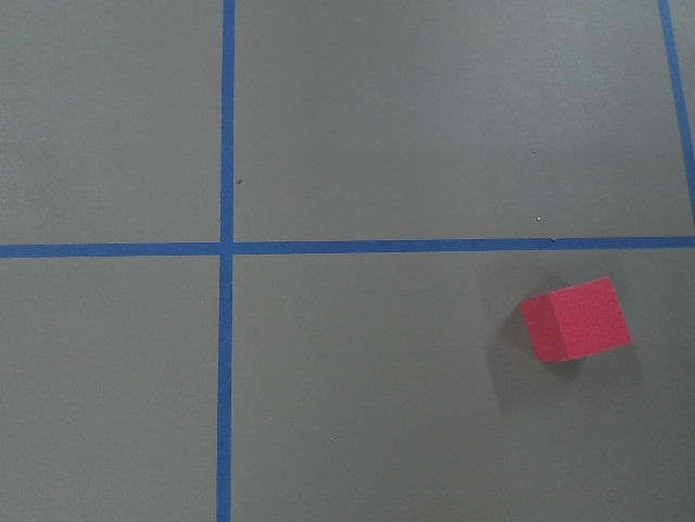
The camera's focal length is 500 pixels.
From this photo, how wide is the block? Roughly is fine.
approx. 3 in
